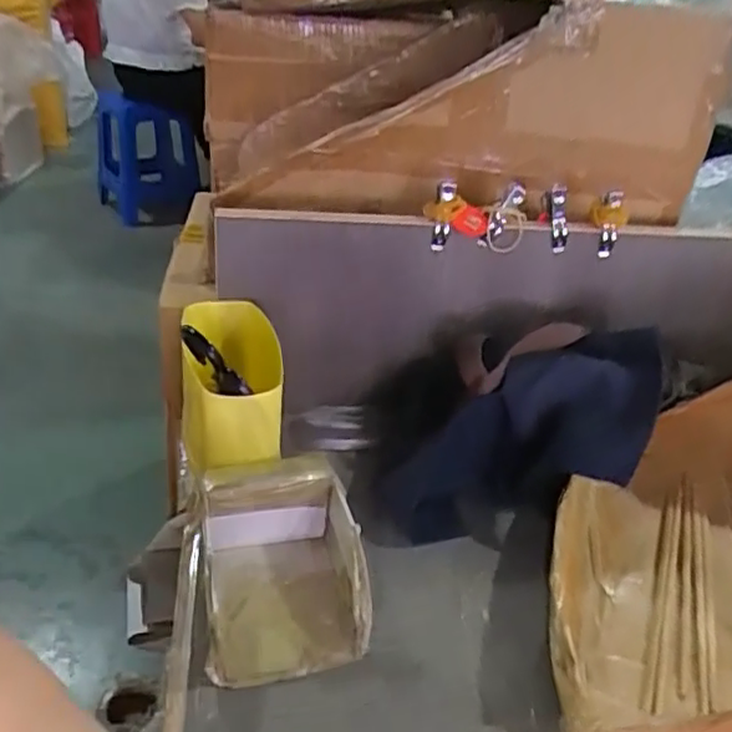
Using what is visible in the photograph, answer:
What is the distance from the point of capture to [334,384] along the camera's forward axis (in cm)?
84.5

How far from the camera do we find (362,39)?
93.4 cm

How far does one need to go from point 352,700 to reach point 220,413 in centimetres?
20.6

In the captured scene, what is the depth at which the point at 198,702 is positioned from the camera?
42.5 cm

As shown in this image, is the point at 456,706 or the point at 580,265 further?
the point at 580,265

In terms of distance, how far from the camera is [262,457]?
52.7 centimetres

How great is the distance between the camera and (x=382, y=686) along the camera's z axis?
44.9 cm

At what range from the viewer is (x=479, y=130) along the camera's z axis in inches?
28.17

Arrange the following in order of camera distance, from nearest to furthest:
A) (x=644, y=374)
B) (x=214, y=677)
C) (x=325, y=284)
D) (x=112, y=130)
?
(x=214, y=677)
(x=644, y=374)
(x=325, y=284)
(x=112, y=130)

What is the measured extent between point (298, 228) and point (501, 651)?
36.8cm

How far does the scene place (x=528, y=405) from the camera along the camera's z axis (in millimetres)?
579

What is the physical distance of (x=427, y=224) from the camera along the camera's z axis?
0.620m

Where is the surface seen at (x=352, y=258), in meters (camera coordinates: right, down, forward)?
(-0.012, -0.099, 0.655)

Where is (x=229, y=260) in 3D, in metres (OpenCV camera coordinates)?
(-0.129, -0.100, 0.672)

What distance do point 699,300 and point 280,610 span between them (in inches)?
19.23

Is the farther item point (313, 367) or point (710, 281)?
point (313, 367)

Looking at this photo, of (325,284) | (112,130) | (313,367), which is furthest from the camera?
(112,130)

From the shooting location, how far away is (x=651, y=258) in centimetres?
67.0

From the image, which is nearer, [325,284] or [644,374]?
[644,374]

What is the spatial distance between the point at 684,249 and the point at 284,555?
18.46 inches

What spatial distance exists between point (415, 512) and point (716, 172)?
2.371ft

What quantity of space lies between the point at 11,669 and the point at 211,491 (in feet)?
0.698

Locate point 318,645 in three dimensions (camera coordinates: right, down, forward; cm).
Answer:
(-3.2, 18.4, 46.7)
